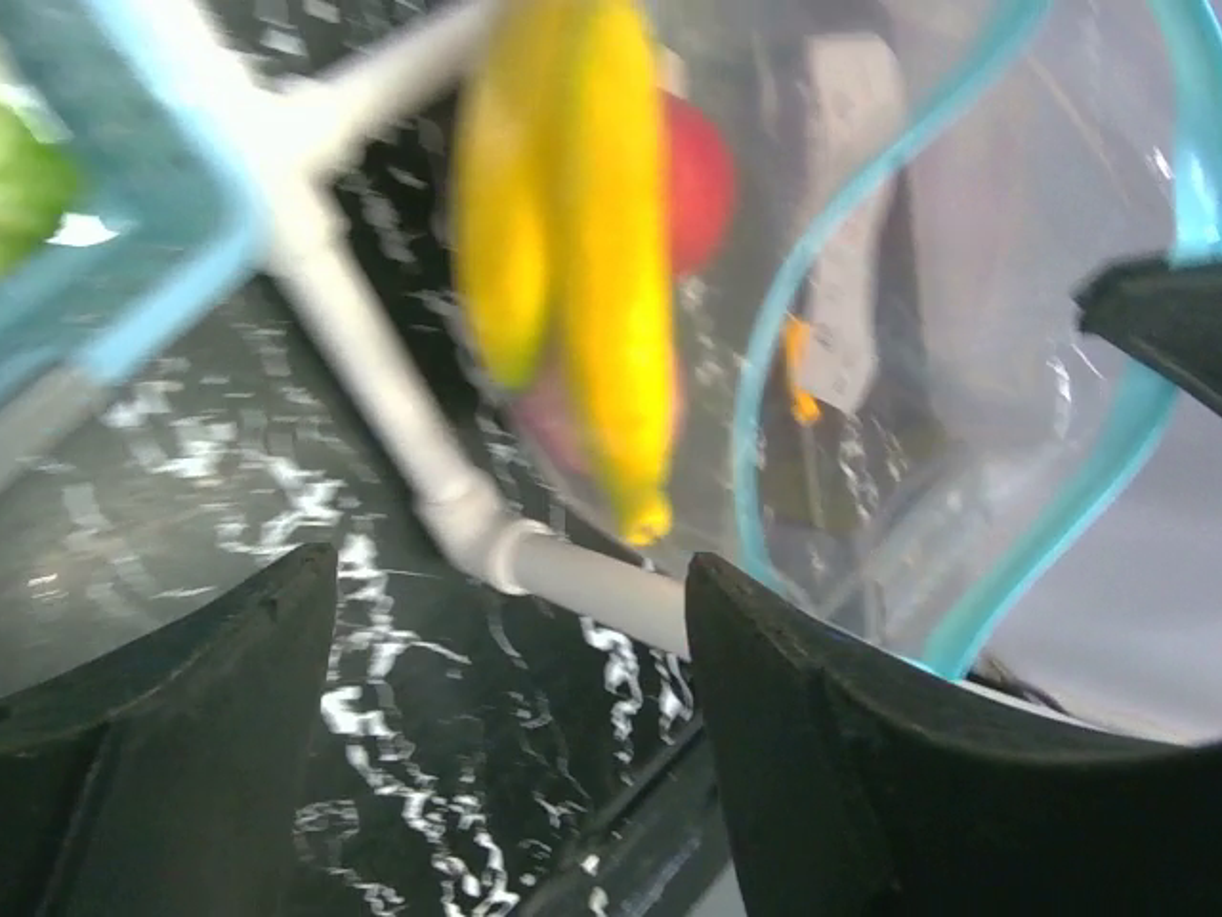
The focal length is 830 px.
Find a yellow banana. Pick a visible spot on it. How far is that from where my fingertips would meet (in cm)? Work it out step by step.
Where the fingertips would meet: pixel (506, 565), depth ≈ 14.9 cm
Yellow banana: pixel (615, 314), depth ≈ 25.1 cm
Forward = object depth - fingertip depth = 25.1 - 14.9 = 10.2 cm
Right of the fingertips ≈ 3.1 cm
Down from the fingertips ≈ -6.4 cm
Distance = √(forward² + right² + down²) = √(10.2² + 3.1² + (-6.4)²) = 12.4 cm
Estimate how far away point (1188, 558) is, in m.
0.655
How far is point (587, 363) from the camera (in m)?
0.258
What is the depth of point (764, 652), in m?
0.099
